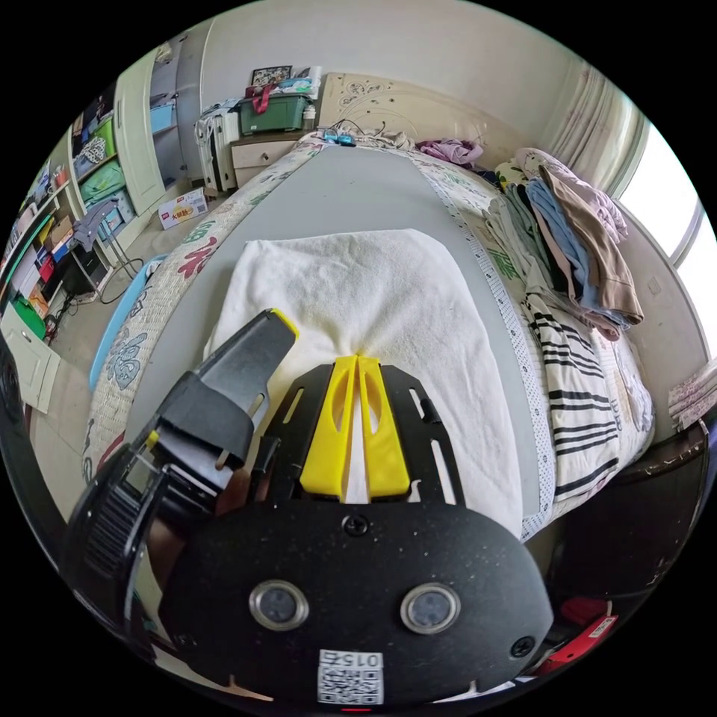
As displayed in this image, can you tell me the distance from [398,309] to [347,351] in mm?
73

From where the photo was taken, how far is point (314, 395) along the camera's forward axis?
0.296ft

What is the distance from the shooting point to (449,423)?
0.610ft

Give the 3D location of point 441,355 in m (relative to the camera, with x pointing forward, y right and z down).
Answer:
(0.212, 0.087, -0.006)

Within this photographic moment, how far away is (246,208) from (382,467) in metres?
0.65

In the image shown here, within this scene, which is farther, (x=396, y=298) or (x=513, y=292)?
(x=513, y=292)

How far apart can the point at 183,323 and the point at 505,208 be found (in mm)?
933

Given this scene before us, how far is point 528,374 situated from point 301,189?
71.7 centimetres

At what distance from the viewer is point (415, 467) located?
0.205ft

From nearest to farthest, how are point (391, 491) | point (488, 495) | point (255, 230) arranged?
point (391, 491) < point (488, 495) < point (255, 230)

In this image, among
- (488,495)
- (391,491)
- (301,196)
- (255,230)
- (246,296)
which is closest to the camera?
(391,491)

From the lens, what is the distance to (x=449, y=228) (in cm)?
47.6

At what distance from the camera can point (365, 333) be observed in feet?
0.69

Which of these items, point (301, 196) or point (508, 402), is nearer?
point (508, 402)

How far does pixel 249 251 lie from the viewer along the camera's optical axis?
9.67 inches

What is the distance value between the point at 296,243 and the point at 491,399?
0.32m

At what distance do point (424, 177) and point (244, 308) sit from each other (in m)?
1.10

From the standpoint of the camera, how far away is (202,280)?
0.883 ft

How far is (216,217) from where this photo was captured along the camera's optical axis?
0.41 m

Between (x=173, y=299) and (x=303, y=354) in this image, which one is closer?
(x=303, y=354)

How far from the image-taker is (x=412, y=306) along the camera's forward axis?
223 millimetres

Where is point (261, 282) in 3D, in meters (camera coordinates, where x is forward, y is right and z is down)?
(0.225, -0.117, -0.094)

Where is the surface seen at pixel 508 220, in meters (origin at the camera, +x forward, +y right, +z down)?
(0.493, 0.500, -0.465)
